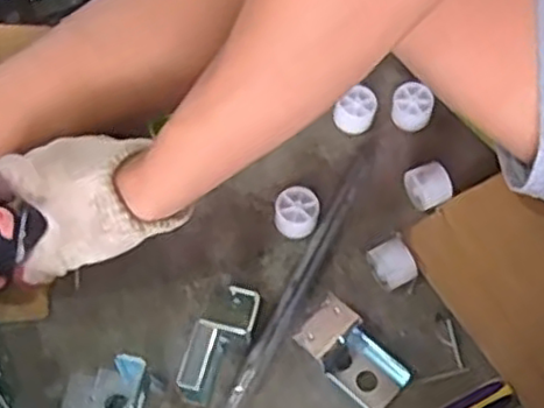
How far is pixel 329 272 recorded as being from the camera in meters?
0.60

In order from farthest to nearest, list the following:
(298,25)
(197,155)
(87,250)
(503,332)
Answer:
(503,332)
(87,250)
(197,155)
(298,25)

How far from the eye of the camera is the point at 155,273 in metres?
0.60

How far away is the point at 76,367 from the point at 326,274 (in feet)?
0.67

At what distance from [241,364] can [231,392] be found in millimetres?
23

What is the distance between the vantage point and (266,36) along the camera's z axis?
426 millimetres

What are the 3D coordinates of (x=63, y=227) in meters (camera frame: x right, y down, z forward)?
(-0.141, 0.016, 0.517)

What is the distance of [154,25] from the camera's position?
57.7 cm

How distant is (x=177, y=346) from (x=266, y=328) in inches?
2.73

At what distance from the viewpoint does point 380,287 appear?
0.60 m

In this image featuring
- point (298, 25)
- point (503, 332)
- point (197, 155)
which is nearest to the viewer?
point (298, 25)

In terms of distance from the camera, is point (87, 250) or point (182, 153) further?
point (87, 250)

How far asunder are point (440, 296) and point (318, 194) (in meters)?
0.13

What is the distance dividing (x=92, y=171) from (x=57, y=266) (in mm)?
76

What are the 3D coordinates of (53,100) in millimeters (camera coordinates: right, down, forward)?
(-169, -79, 590)

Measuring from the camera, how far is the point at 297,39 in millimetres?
417

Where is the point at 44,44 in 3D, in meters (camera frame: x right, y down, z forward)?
(-0.177, -0.124, 0.596)

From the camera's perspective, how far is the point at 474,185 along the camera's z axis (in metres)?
0.63

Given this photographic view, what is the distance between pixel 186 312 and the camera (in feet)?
1.93

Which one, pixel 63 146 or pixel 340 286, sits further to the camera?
pixel 340 286

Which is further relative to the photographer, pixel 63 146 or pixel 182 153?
pixel 63 146

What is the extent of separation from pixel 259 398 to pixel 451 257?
19.2 centimetres

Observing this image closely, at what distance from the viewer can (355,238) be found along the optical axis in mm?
621
